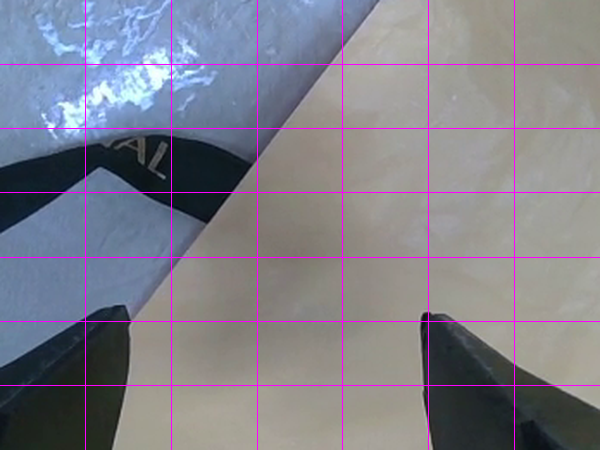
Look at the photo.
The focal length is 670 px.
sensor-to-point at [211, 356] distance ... 215mm.
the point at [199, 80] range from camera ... 196mm.
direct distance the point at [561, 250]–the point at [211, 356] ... 115mm.
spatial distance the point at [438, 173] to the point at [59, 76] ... 115mm.
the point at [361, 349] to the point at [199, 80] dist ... 97mm.
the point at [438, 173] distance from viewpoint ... 200mm.
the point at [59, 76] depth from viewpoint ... 196mm.
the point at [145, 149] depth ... 188mm.
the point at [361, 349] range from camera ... 215mm.
